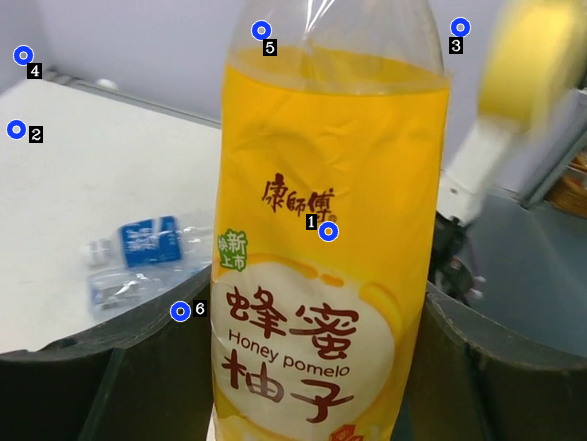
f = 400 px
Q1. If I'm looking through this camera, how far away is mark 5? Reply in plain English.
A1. It's roughly 7.4 centimeters from the lens.

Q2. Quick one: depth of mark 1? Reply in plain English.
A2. Maybe 7.8 centimeters.

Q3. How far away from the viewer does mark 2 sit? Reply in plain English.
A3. I'd estimate 70.1 centimeters.

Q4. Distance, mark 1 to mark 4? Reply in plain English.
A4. They're about 92.8 centimeters apart.

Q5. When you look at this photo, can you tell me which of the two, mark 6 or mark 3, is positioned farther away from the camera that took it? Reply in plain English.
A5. Mark 3 is further away.

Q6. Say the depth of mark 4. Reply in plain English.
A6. Its depth is about 78.7 centimeters.

